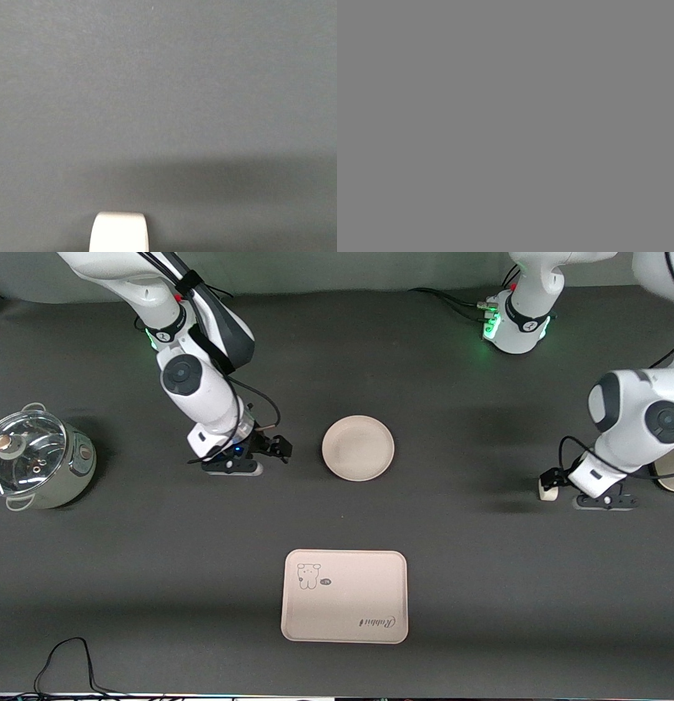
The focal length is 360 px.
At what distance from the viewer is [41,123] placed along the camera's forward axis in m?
0.227

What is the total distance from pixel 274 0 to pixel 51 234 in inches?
8.24

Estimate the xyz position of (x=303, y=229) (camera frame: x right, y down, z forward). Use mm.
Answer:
(91, 71, 244)

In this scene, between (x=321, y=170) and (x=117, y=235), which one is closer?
(x=117, y=235)

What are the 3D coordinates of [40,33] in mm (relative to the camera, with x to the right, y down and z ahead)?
(-81, -58, 223)

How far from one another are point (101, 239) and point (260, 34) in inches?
6.37

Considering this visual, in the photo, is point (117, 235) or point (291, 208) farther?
point (291, 208)

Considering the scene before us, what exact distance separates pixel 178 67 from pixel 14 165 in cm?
12.6

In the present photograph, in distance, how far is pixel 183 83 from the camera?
23.1 cm

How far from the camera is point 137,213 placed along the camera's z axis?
0.236 m

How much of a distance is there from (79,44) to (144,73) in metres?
0.045

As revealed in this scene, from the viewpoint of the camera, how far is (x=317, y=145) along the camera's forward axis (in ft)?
0.787

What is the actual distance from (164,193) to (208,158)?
0.123 feet

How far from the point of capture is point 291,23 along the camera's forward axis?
0.233m

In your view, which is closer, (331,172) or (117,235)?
(117,235)

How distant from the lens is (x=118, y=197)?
23.4cm

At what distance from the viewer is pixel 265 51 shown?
0.233 meters

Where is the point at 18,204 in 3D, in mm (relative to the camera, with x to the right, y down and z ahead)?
(-102, 53, 230)

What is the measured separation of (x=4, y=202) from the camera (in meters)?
0.229

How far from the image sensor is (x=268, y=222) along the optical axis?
0.794ft

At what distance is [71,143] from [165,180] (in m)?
0.067
